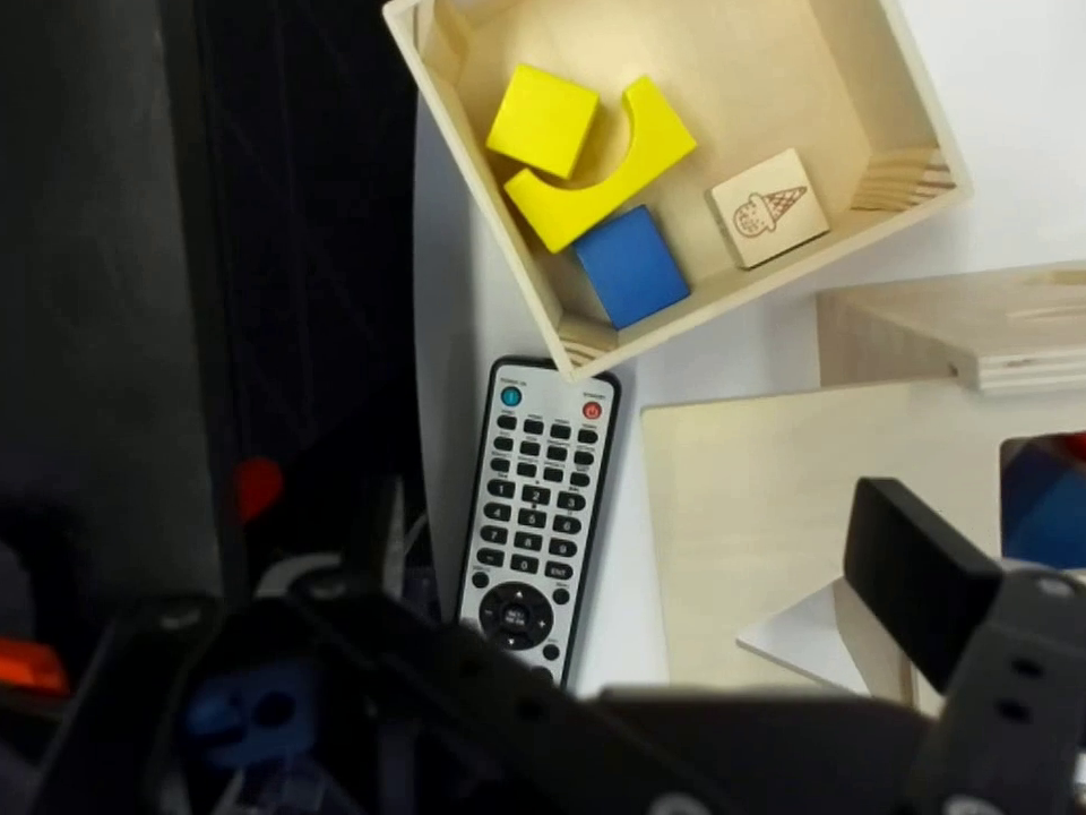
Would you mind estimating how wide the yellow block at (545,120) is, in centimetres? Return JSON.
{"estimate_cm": 3.2}

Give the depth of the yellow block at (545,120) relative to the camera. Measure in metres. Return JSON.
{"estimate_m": 0.284}

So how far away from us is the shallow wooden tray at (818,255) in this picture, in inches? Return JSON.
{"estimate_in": 10.1}

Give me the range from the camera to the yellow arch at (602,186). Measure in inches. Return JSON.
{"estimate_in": 11.4}

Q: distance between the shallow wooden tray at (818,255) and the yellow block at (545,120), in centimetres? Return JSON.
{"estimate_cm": 10.0}

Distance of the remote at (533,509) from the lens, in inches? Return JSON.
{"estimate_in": 12.9}

